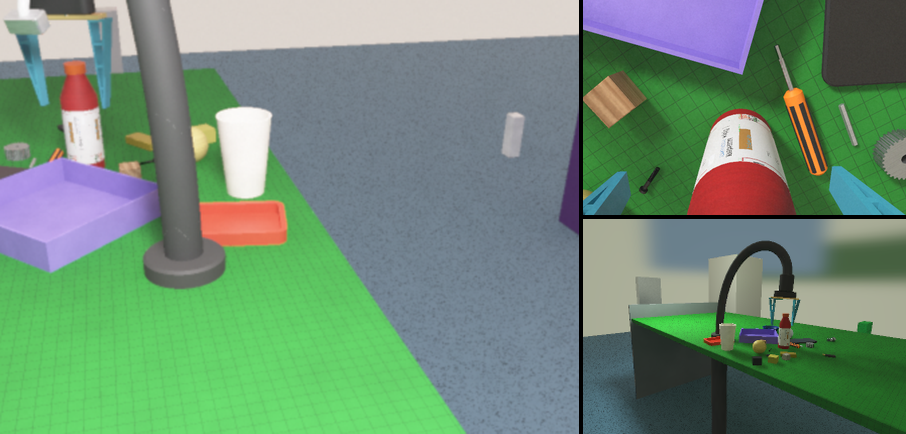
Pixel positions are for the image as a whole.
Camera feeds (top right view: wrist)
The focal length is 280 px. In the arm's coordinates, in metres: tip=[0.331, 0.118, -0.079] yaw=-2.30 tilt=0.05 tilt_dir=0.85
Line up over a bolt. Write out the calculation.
Bolt: at (648, 182)
Going straight down, the gripper lands at: (730, 173)
Gap right in the image ≈ -0.076 m
Gap up in the image ≈ -0.058 m
Image right, in the arm's axes = (cos(yaw), sin(yaw)) = (cos(-2.30), sin(-2.30)) = (-0.666, -0.746)
Image up, in the arm's axes = (-sin(yaw), cos(yaw)) = (0.746, -0.666)
Move = gap right × image right + gap up × image up = -0.076 × (-0.666, -0.746) + (-0.058) × (0.746, -0.666) = (0.007, 0.095) m
Goal = tip + move = (0.331, 0.118) + (0.007, 0.095) = (0.338, 0.213) m
Length of the move = √(0.007² + 0.095²) = 0.095 m
Lined up before moving (within 0.02 m)? 0.095 ≥ 0.02, so no
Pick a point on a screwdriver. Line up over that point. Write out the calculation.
Screwdriver: at (802, 123)
Going straight down, the gripper lands at: (730, 173)
Gap right in the image ≈ 0.052 m
Gap up in the image ≈ -0.002 m
Image right, in the arm's axes = (cos(yaw), sin(yaw)) = (cos(-2.30), sin(-2.30)) = (-0.666, -0.746)
Image up, in the arm's axes = (-sin(yaw), cos(yaw)) = (0.746, -0.666)
Move = gap right × image right + gap up × image up = 0.052 × (-0.666, -0.746) + (-0.002) × (0.746, -0.666) = (-0.036, -0.037) m
Goal = tip + move = (0.331, 0.118) + (-0.036, -0.037) = (0.295, 0.081) m
Length of the move = √((-0.036)² + (-0.037)²) = 0.052 m
Lined up before moving (within 0.02 m)? 0.052 ≥ 0.02, so no
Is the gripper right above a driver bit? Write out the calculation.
Driver bit: at (848, 124)
Going straight down, the gripper lands at: (730, 173)
Gap right in the image ≈ 0.091 m
Gap up in the image ≈ -0.006 m (as if seen from straight overhead; perspective puts the point's pixel above the landing spot)
Image right, in the arm's axes = (cos(yaw), sin(yaw)) = (cos(-2.30), sin(-2.30)) = (-0.666, -0.746)
Image up, in the arm's axes = (-sin(yaw), cos(yaw)) = (0.746, -0.666)
Move = gap right × image right + gap up × image up = 0.091 × (-0.666, -0.746) + (-0.006) × (0.746, -0.666) = (-0.065, -0.064) m
Goal = tip + move = (0.331, 0.118) + (-0.065, -0.064) = (0.266, 0.054) m
Length of the move = √((-0.065)² + (-0.064)²) = 0.091 m
Lined up (within 0.02 m)? 0.091 ≥ 0.02, so no
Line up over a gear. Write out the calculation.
Gear: at (894, 152)
Going straight down, the gripper lands at: (730, 173)
Gap right in the image ≈ 0.125 m
Gap up in the image ≈ -0.024 m (as if seen from straight overhead; perspective puts the point's pixel above the landing spot)
Image right, in the arm's axes = (cos(yaw), sin(yaw)) = (cos(-2.30), sin(-2.30)) = (-0.666, -0.746)
Image up, in the arm's axes = (-sin(yaw), cos(yaw)) = (0.746, -0.666)
Move = gap right × image right + gap up × image up = 0.125 × (-0.666, -0.746) + (-0.024) × (0.746, -0.666) = (-0.101, -0.077) m
Goal = tip + move = (0.331, 0.118) + (-0.101, -0.077) = (0.230, 0.041) m
Length of the move = √((-0.101)² + (-0.077)²) = 0.127 m
Lined up before moving (within 0.02 m)? 0.127 ≥ 0.02, so no
